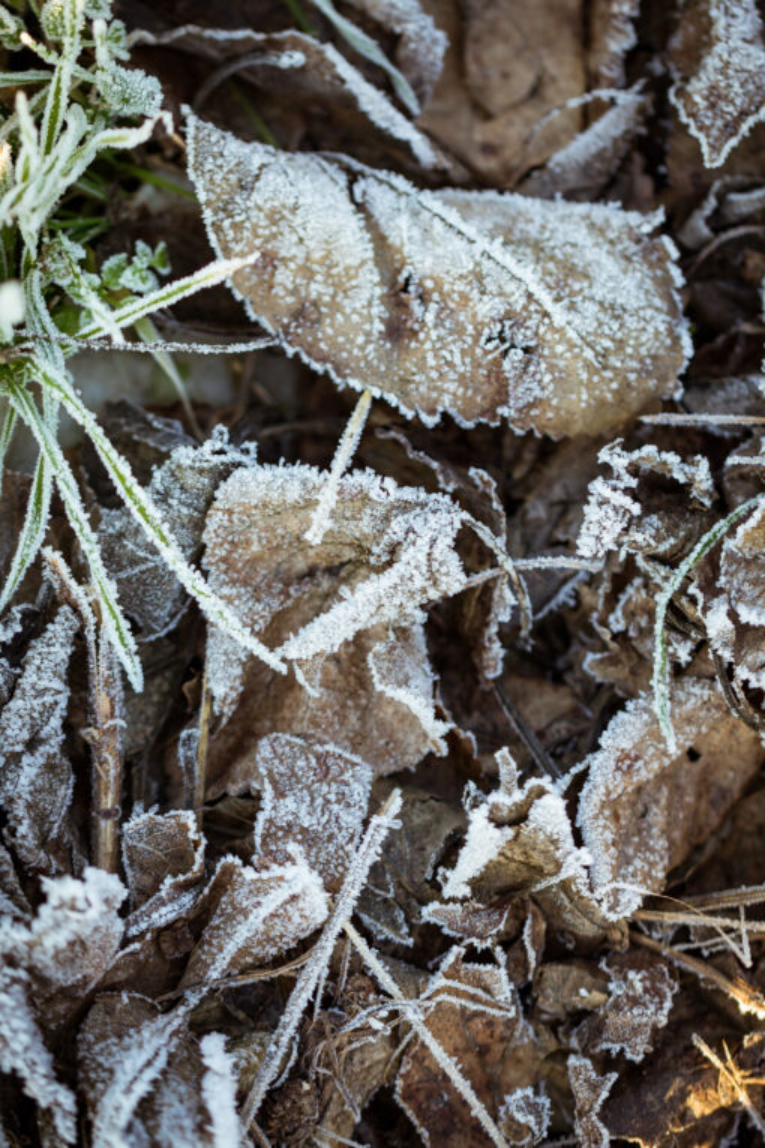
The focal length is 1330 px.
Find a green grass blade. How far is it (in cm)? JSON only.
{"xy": [80, 531], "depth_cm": 18.4}
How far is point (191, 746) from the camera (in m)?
0.20
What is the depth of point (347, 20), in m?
0.21
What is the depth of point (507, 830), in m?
0.18
